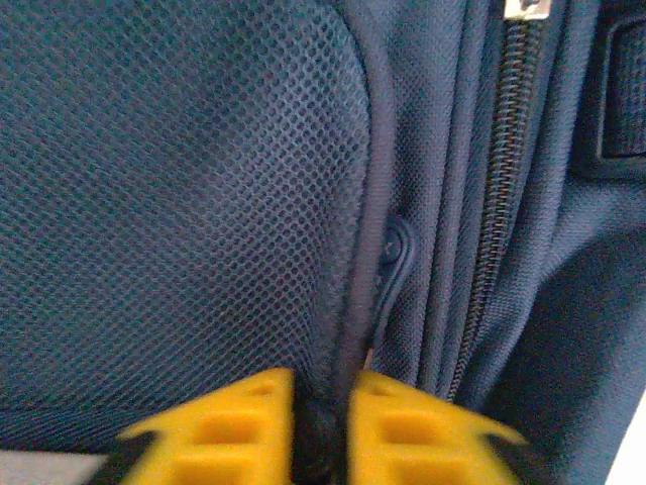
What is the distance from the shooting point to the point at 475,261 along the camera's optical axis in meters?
0.099

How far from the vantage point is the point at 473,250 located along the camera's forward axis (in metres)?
0.098

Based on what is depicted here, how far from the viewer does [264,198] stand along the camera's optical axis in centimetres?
8.5

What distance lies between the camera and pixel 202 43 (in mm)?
80

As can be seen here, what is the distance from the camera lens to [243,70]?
0.080m

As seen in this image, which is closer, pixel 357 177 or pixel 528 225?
pixel 357 177

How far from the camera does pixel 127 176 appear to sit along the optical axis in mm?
87

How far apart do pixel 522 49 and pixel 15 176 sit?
0.376 feet

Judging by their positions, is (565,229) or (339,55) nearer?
(339,55)

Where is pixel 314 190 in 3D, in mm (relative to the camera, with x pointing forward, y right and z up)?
(83, 0, 11)

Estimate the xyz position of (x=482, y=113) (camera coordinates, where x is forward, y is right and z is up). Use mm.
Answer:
(92, 39, 31)

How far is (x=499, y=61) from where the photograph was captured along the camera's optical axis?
89 mm

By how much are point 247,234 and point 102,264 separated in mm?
35

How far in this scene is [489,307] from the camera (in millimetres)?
104

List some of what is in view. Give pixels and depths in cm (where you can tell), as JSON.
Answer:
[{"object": "zipper", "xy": [505, 201], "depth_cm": 9.5}, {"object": "mesh panel", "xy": [172, 201]}]

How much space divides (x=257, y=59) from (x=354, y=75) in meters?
0.020

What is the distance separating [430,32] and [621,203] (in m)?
0.070
